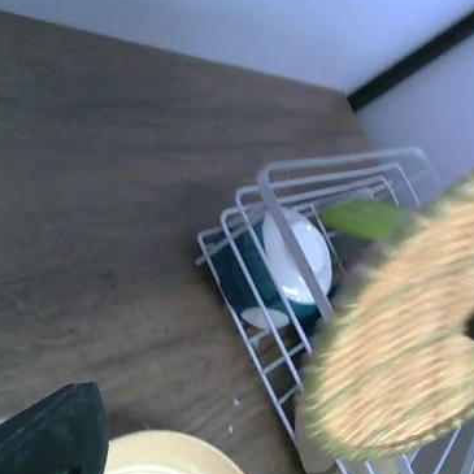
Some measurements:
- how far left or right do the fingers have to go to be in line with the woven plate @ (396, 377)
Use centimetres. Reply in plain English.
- To line the gripper up with the woven plate @ (396, 377), it needs to move 4.1 centimetres right.
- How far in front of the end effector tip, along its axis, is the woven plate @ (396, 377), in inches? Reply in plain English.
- Looking down the gripper's axis, the fingertips are behind the woven plate @ (396, 377) by 4.8 inches.
